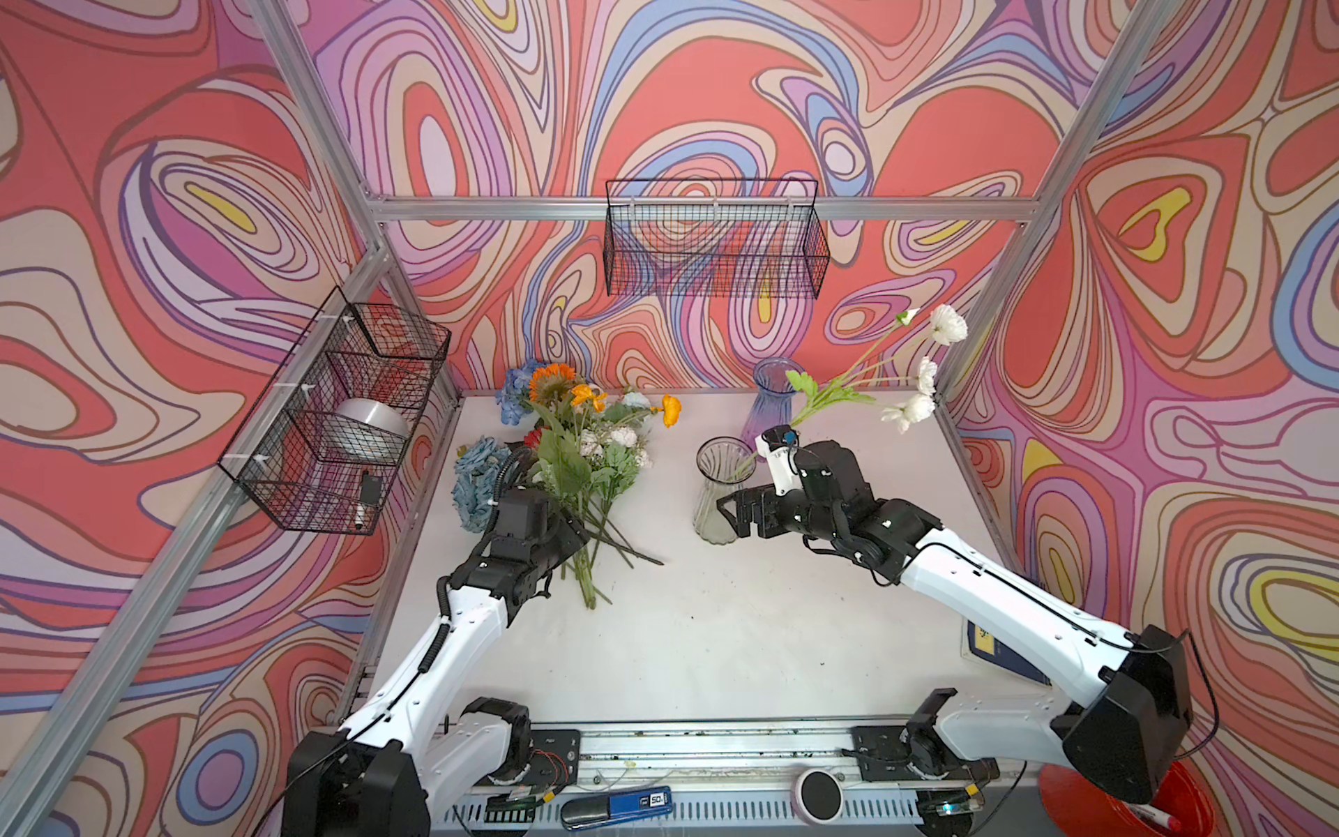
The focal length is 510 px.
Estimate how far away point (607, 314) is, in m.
1.122
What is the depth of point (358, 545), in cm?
90.8
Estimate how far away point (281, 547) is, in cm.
73.0
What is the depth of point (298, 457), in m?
0.720
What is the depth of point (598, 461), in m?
1.005
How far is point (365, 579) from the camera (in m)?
0.923
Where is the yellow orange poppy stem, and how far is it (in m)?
(671, 407), 1.049 m
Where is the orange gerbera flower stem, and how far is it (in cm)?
(547, 382), 99.4 cm
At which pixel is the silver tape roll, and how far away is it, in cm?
(362, 428), 70.8 cm
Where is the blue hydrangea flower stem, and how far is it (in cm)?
(512, 397), 112.6 cm
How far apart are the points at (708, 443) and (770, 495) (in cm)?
20.4
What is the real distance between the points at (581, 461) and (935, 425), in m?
0.821
